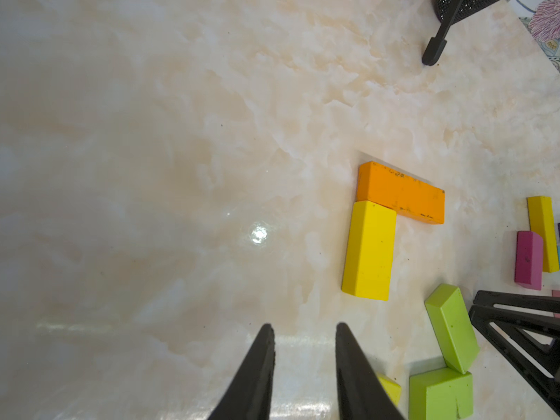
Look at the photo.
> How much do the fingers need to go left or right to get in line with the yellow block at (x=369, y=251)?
Right 42 mm.
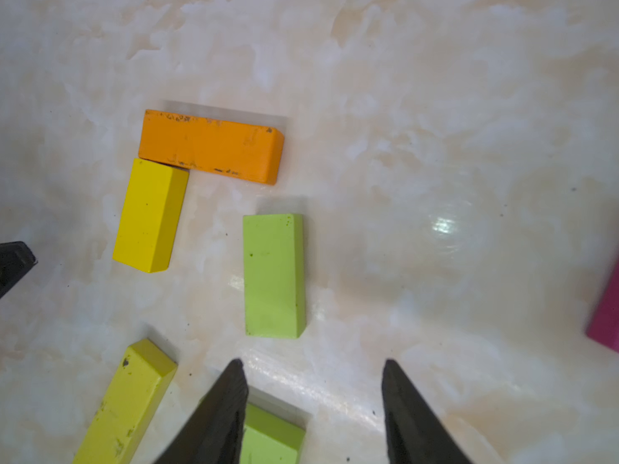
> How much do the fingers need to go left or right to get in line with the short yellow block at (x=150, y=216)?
Left 99 mm.
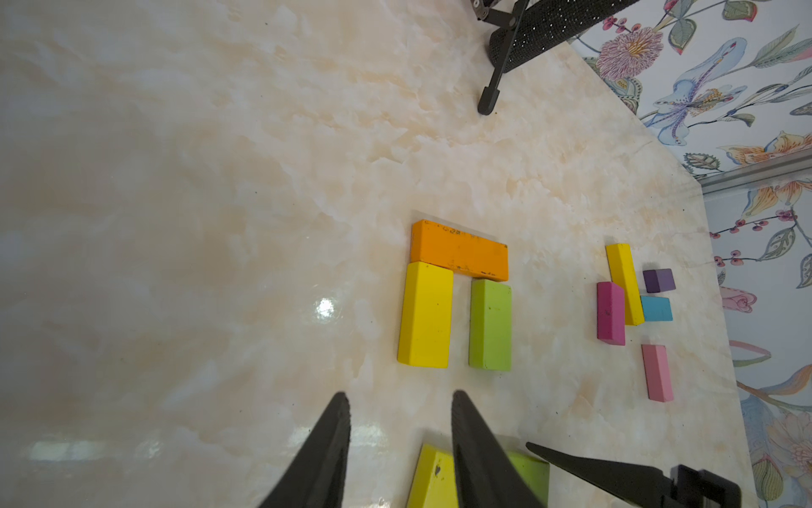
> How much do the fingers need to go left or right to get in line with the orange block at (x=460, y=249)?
Right 42 mm.
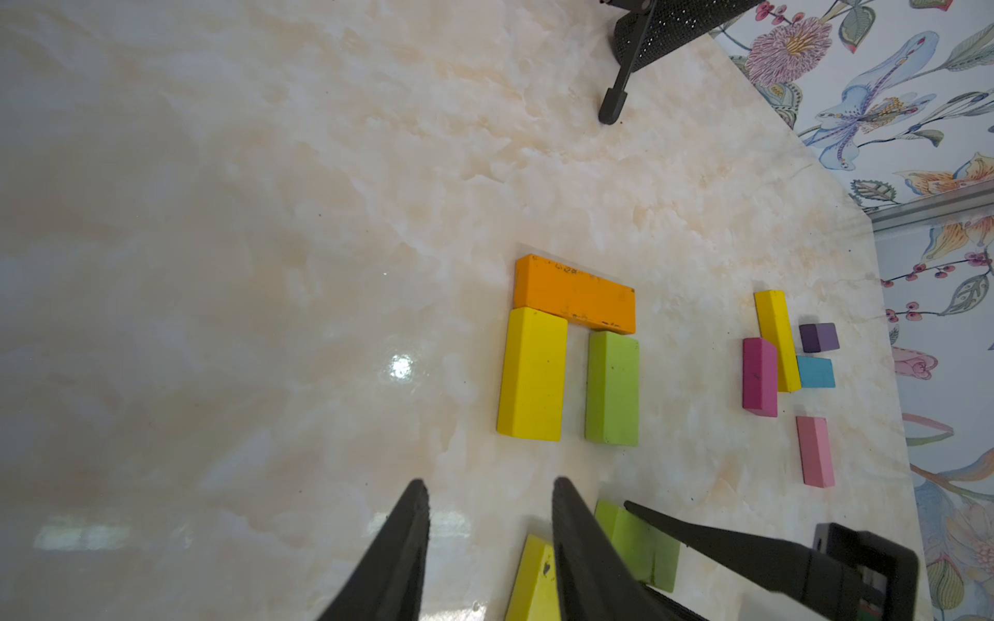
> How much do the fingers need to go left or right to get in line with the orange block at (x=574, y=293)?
Right 47 mm.
